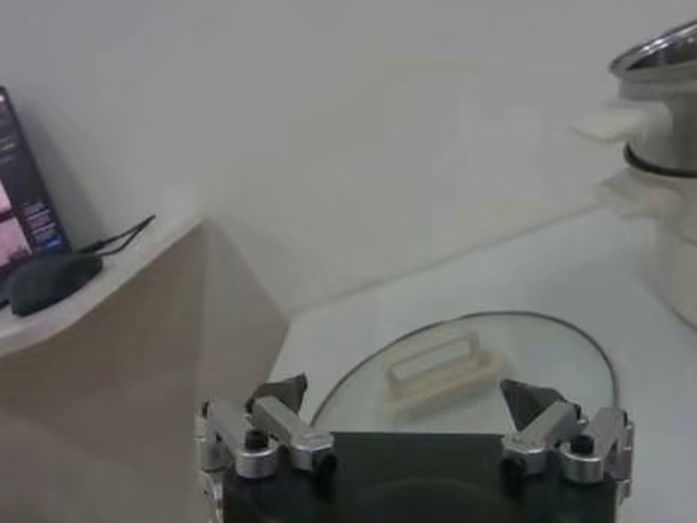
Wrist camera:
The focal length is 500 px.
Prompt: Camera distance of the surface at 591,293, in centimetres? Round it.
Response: ~50 cm.

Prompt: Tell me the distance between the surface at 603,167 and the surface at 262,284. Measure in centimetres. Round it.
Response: ~53 cm.

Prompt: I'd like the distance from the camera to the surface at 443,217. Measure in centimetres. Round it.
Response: ~71 cm.

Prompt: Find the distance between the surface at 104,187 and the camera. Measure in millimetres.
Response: ~752 mm.

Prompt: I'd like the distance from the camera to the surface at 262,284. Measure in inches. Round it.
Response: ~31 in.

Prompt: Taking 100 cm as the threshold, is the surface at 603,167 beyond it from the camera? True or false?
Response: False.

